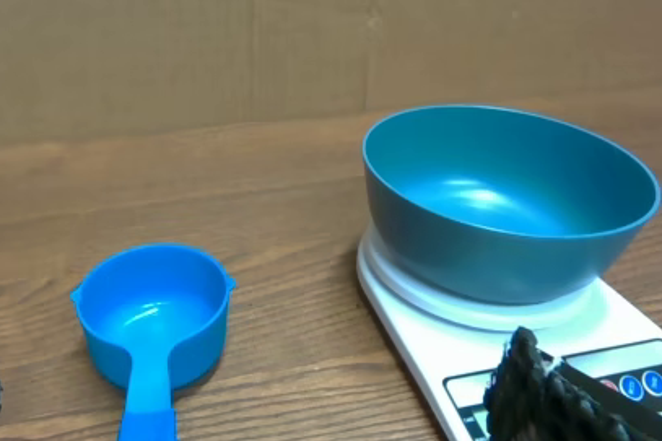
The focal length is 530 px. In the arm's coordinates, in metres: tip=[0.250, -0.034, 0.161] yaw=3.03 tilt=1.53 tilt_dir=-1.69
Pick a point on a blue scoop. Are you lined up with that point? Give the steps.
Blue scoop: at (152, 296)
Spot straight below the gripper: below the image
Offset right in the image ≈ -0.065 m
Offset up in the image ≈ 0.199 m
Image right, in the arm's axes = (cos(yaw), sin(yaw)) = (cos(3.03), sin(3.03)) = (-0.994, 0.111)
Image up, in the arm's axes = (-sin(yaw), cos(yaw)) = (-0.111, -0.994)
Move = offset right × image right + offset up × image up = -0.065 × (-0.994, 0.111) + 0.199 × (-0.111, -0.994) = (0.043, -0.205) m
New position = tip + move = (0.250, -0.034) + (0.043, -0.205) = (0.293, -0.239) m
Distance to move = √(0.043² + (-0.205)²) = 0.209 m
Lined up (within 0.02 m)? 0.209 ≥ 0.02, so no
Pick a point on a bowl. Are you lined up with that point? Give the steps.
Bowl: at (514, 202)
Spot straight below the gripper: below the image
Offset right in the image ≈ 0.195 m
Offset up in the image ≈ 0.265 m
Image right, in the arm's axes = (cos(yaw), sin(yaw)) = (cos(3.03), sin(3.03)) = (-0.994, 0.111)
Image up, in the arm's axes = (-sin(yaw), cos(yaw)) = (-0.111, -0.994)
Move = offset right × image right + offset up × image up = 0.195 × (-0.994, 0.111) + 0.265 × (-0.111, -0.994) = (-0.223, -0.242) m
New position = tip + move = (0.250, -0.034) + (-0.223, -0.242) = (0.027, -0.276) m
Distance to move = √((-0.223)² + (-0.242)²) = 0.329 m
Lined up (within 0.02 m)? 0.329 ≥ 0.02, so no
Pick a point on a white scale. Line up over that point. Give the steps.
White scale: at (449, 329)
Spot straight below the gripper: below the image
Offset right in the image ≈ 0.117 m
Offset up in the image ≈ 0.161 m
Image right, in the arm's axes = (cos(yaw), sin(yaw)) = (cos(3.03), sin(3.03)) = (-0.994, 0.111)
Image up, in the arm's axes = (-sin(yaw), cos(yaw)) = (-0.111, -0.994)
Move = offset right × image right + offset up × image up = 0.117 × (-0.994, 0.111) + 0.161 × (-0.111, -0.994) = (-0.134, -0.147) m
New position = tip + move = (0.250, -0.034) + (-0.134, -0.147) = (0.116, -0.181) m
Distance to move = √((-0.134)² + (-0.147)²) = 0.199 m
Lined up before moving (within 0.02 m)? 0.199 ≥ 0.02, so no
